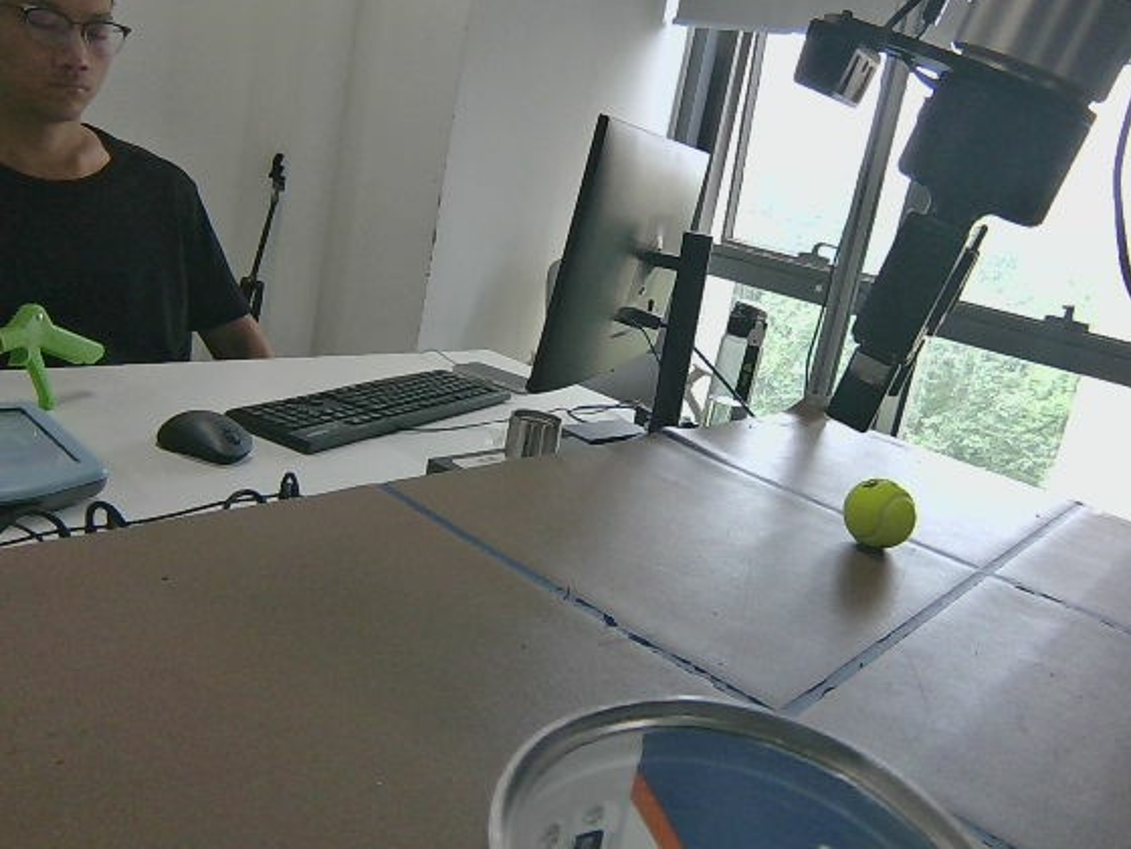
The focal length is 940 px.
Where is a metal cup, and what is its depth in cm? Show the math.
Position in the image: (532, 429)
Opposite edges: (508, 432), (558, 440)
Size in pixels = √((558 − 508)² + (440 − 432)²) = 51 px
Real size ≈ 5.4 cm
Distance = focal length × real size ÷ size in pixels = 940 × 5.4 ÷ 51 = 99.5 cm
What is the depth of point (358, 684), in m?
0.512
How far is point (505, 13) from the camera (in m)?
2.435
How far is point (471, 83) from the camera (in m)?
2.399
